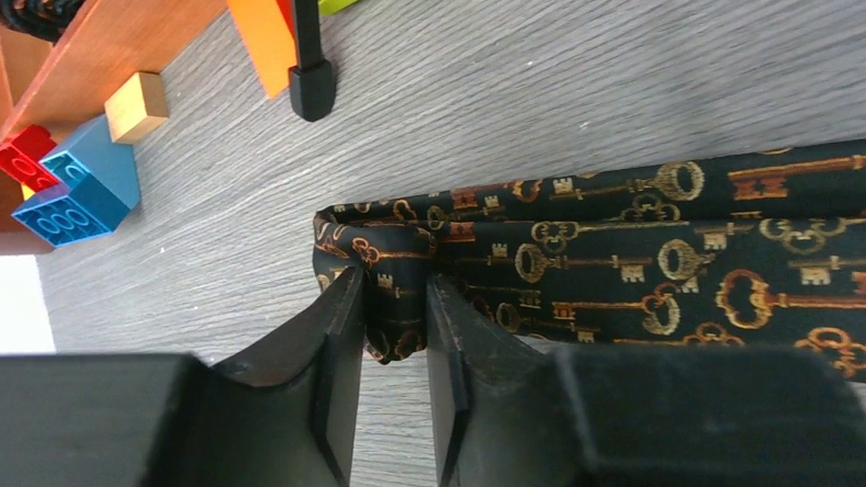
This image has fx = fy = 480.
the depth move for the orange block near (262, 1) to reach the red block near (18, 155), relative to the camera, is farther
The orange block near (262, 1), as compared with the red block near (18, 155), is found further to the right in the image.
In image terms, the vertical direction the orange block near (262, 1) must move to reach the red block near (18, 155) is down.
